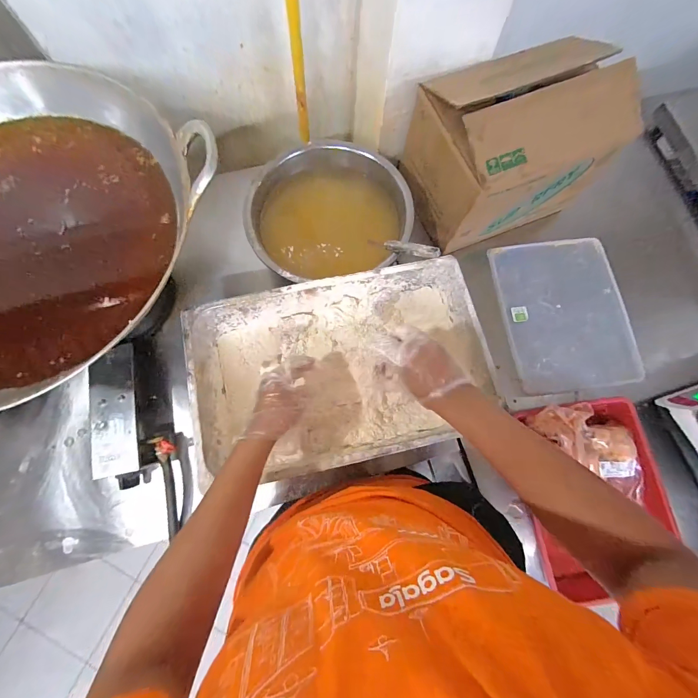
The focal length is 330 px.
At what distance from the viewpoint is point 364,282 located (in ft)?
2.077

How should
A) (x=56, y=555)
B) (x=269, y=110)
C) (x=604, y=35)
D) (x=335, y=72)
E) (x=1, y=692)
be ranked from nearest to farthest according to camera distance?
(x=56, y=555)
(x=335, y=72)
(x=269, y=110)
(x=604, y=35)
(x=1, y=692)

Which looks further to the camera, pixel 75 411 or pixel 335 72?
pixel 335 72

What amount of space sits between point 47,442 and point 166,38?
829 millimetres

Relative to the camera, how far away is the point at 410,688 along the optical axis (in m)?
0.184

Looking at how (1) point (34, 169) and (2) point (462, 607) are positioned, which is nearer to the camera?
(2) point (462, 607)

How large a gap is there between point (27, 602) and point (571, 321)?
2.083 meters

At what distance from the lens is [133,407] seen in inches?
24.76

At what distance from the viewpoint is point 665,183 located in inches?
34.30

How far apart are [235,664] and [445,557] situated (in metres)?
0.179

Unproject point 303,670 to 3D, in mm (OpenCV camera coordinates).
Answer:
(-30, 208, 213)

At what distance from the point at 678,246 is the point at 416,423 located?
85.9 cm

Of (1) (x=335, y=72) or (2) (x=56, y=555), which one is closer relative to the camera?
(2) (x=56, y=555)

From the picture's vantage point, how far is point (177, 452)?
67.1cm

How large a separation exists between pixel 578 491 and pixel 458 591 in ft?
0.727

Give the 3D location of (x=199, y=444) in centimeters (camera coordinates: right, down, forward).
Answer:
(-24.4, 15.5, 53.4)

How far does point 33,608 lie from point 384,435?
65.92 inches

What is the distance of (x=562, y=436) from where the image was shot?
2.042 ft

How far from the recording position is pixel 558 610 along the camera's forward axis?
0.224 meters

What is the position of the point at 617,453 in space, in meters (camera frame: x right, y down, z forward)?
(0.525, 0.205, 0.643)

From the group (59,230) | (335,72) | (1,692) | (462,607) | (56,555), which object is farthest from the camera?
(1,692)

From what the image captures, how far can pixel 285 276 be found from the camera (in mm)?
634

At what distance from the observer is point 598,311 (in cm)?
74.3
